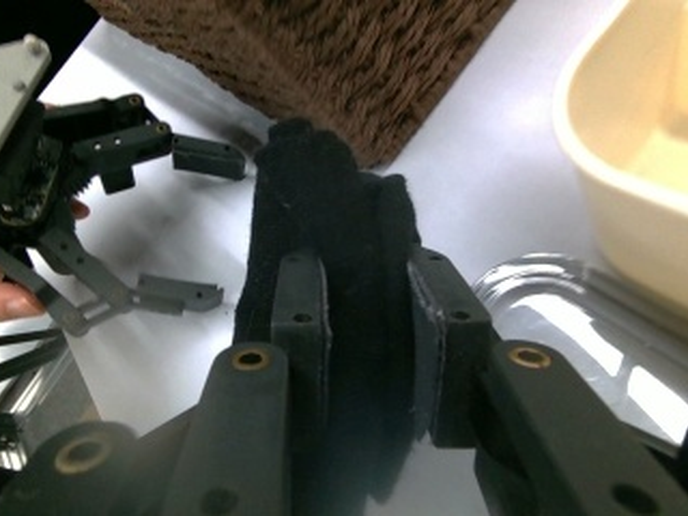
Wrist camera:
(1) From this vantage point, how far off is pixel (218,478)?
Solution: The camera is 47 millimeters from pixel (218,478).
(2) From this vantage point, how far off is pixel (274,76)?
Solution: The camera is 180 millimeters from pixel (274,76).
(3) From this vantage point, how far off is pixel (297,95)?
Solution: The camera is 179 millimeters from pixel (297,95).
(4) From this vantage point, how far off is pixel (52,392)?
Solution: The camera is 1289 millimeters from pixel (52,392).
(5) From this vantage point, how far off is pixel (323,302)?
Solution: The camera is 81 millimeters from pixel (323,302).
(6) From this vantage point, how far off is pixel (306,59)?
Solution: The camera is 160 millimeters from pixel (306,59).
